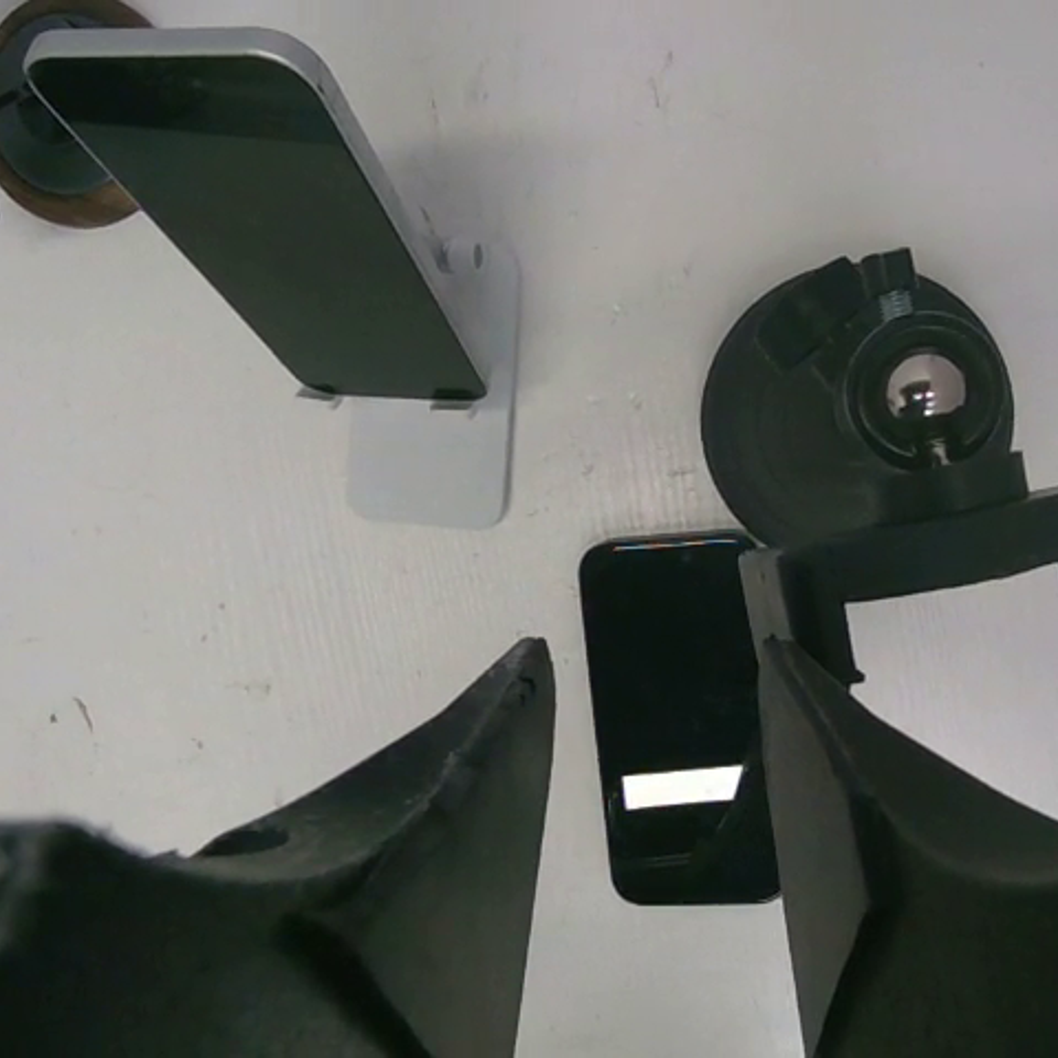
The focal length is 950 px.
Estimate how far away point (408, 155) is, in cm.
37.3
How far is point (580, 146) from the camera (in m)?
0.363
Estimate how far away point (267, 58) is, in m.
0.198
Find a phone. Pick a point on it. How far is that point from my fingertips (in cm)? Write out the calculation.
Where the fingertips would meet: at (659, 651), depth ≈ 14.9 cm
Phone: at (662, 585), depth ≈ 36.7 cm
Forward = object depth - fingertip depth = 36.7 - 14.9 = 21.8 cm
Right of the fingertips ≈ -0.1 cm
Down from the fingertips ≈ 0.0 cm
Total distance = sqrt(forward^2 + right^2 + down^2) = sqrt(21.8^2 + (-0.1)^2 + 0.0^2) = 21.8 cm
